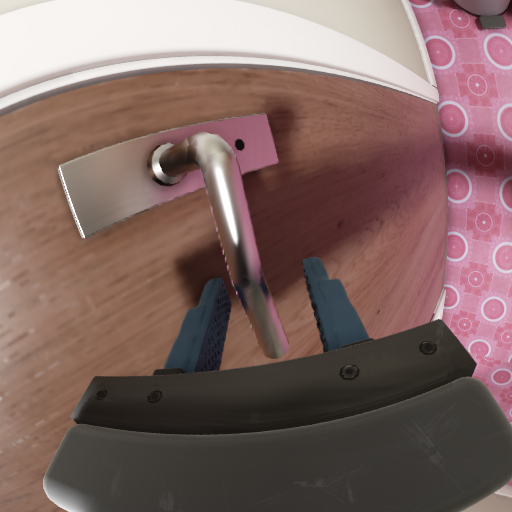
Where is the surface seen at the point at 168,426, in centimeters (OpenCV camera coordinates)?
(-2.1, 4.0, 5.0)

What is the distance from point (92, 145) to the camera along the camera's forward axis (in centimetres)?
11.1

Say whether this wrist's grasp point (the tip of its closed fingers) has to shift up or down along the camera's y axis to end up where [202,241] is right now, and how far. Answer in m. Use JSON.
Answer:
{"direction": "up", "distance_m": 0.025}

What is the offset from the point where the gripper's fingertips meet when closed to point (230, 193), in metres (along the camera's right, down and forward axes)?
(-0.015, -0.040, -0.053)

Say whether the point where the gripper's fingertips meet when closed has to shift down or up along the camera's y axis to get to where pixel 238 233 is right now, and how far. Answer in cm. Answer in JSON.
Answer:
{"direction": "up", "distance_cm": 2.5}

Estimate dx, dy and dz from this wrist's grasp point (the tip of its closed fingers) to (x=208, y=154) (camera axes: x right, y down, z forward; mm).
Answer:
(-24, -55, -57)

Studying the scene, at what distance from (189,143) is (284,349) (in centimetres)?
11.7

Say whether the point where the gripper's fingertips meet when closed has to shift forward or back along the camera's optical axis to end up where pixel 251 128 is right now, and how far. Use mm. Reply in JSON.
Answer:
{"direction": "forward", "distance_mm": 20}

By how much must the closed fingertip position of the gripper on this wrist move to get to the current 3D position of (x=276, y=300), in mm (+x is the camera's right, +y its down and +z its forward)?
(12, 22, 68)

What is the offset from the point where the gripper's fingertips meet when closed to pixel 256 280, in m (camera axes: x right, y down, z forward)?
(-0.005, -0.005, -0.039)

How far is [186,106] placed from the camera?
0.142m

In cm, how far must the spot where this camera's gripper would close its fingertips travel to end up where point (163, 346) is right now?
7.9

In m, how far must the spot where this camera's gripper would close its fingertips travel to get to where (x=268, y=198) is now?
0.076

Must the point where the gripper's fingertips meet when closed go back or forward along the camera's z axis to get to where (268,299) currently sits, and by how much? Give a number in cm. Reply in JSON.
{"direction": "back", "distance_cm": 3.0}

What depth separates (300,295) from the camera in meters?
0.241

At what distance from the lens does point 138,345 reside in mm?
144

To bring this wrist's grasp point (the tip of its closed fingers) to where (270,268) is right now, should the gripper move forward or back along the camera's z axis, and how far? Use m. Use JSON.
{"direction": "forward", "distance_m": 0.058}

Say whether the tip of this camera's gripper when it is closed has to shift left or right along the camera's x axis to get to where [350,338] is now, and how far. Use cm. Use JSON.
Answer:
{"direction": "right", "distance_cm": 2.6}
